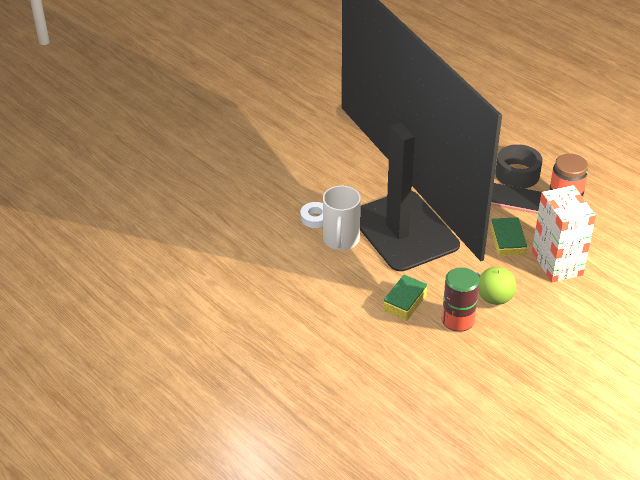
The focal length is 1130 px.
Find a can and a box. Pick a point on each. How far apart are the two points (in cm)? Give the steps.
Can: at (460, 299), depth ≈ 218.2 cm
Box: at (563, 233), depth ≈ 225.5 cm
Offset in the image plane ≈ 25.0 cm
Depth offset = 225.5 - 218.2 = 7.3 cm
Distance = sqrt(offset in the image plane^2 + depth offset^2) = sqrt(25.0^2 + 7.3^2) = 26.0 cm
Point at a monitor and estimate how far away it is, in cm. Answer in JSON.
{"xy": [418, 139], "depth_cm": 225.0}
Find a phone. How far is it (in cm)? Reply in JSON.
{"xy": [516, 198], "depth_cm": 253.1}
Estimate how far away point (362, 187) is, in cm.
257.6
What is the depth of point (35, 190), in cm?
257.8
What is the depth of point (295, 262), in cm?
239.8
